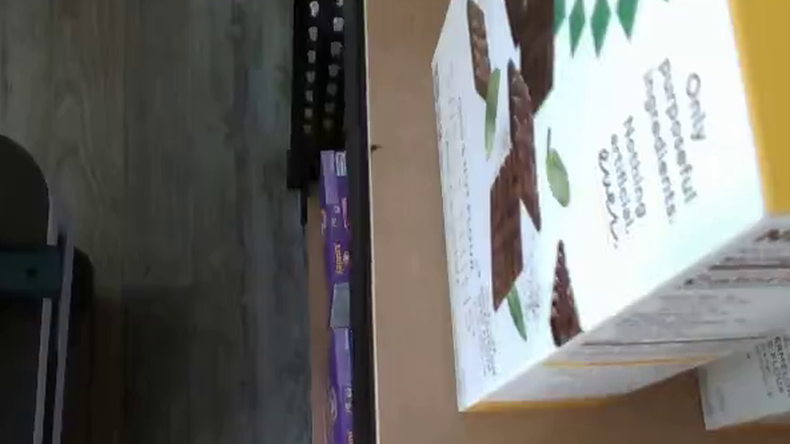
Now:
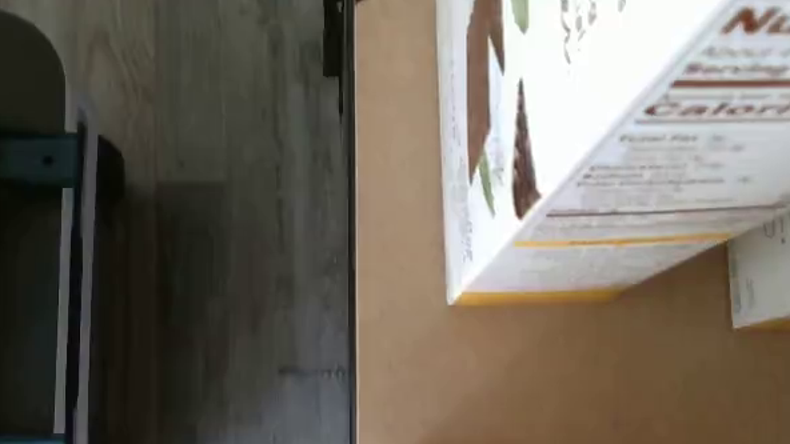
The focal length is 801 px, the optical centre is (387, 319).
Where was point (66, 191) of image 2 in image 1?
[45, 301]
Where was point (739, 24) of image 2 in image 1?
[767, 238]
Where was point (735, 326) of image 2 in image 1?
[710, 426]
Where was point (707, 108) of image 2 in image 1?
[730, 280]
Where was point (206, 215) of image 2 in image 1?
[171, 320]
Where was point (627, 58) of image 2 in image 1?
[675, 246]
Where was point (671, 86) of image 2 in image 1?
[710, 268]
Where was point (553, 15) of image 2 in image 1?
[597, 201]
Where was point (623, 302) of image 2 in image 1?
[611, 407]
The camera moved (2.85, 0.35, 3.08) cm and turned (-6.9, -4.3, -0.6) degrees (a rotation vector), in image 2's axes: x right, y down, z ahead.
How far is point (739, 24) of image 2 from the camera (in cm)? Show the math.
Same point in image 1: (767, 238)
Lens distortion: small
With the camera's turn undone = (767, 238) rotated by (6.9, 4.3, 0.6) degrees = (854, 138)
Shift in x = 854 - 739 = 115 px
Pixels from centre = 854 - 387 = 467 px
Depth = (focal length * move right - pixels from centre * move ahead) / shift = (801 * 2.85 - 467 * 3.08) / 115 = (2282.85 - 1438.36) / 115 = 844.49 / 115 = 7.3 cm
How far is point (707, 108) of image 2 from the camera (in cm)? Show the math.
Same point in image 1: (730, 280)
Lens distortion: small
With the camera's turn undone = (730, 280) rotated by (6.9, 4.3, 0.6) degrees = (810, 183)
Shift in x = 810 - 707 = 103 px
Pixels from centre = 810 - 387 = 423 px
Depth = (focal length * move right - pixels from centre * move ahead) / shift = (801 * 2.85 - 423 * 3.08) / 103 = (2282.85 - 1302.84) / 103 = 980.01 / 103 = 9.5 cm
